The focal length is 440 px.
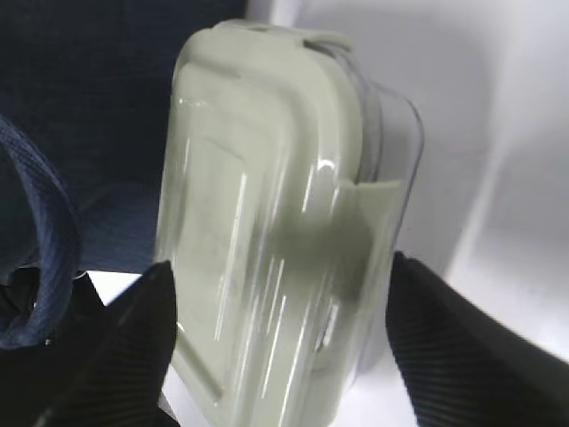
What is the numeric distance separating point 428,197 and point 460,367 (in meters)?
0.088

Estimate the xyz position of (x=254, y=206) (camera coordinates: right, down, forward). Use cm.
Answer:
(-1.0, 0.3, 13.3)

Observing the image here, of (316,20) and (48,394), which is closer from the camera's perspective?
(48,394)

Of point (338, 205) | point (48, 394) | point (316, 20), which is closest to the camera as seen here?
point (48, 394)

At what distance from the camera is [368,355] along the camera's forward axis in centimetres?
18.5

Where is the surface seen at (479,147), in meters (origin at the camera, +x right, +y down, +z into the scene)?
(0.063, -0.016, 0.143)

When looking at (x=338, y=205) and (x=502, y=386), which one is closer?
(x=502, y=386)

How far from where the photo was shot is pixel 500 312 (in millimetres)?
140

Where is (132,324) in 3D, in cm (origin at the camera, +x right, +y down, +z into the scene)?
(-3.1, 2.5, 8.8)

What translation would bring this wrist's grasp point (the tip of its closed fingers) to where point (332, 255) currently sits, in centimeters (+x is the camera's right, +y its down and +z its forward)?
(1.4, -0.9, 0.1)

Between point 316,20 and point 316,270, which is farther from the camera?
point 316,20

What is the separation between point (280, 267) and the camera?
0.128 meters

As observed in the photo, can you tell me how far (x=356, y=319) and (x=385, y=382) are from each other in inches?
2.38

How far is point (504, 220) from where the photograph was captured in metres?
0.138

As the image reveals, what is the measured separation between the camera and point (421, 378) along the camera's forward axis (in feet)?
0.323

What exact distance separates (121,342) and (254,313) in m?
0.060

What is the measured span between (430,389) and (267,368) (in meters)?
0.060

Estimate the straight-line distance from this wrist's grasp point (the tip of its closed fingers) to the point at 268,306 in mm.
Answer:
15

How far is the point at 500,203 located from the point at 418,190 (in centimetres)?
3.1

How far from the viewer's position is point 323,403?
0.461 ft

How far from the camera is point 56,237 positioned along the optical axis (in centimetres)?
15.4

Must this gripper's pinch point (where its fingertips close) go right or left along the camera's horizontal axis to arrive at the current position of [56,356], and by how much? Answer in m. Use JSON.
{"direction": "left", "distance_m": 0.037}

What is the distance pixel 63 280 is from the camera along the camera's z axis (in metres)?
0.159

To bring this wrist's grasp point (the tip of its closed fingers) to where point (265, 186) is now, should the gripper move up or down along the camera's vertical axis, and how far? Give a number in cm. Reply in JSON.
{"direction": "up", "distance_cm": 2.9}

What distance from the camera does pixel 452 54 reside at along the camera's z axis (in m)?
0.149

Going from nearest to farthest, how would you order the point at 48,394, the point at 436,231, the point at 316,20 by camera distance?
the point at 48,394, the point at 436,231, the point at 316,20
